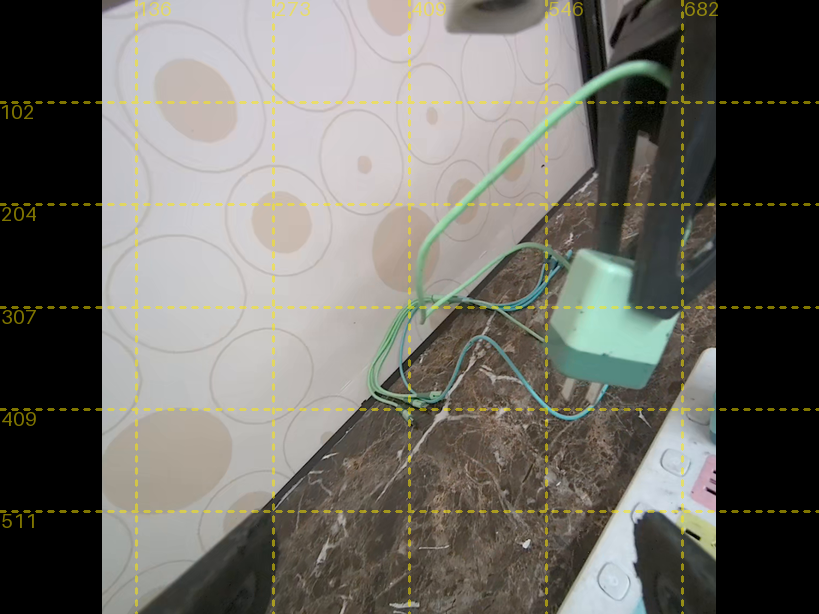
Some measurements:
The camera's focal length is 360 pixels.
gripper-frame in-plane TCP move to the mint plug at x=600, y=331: 6 centimetres right, then 2 centimetres up.
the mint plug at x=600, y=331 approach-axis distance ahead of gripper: 6 centimetres.
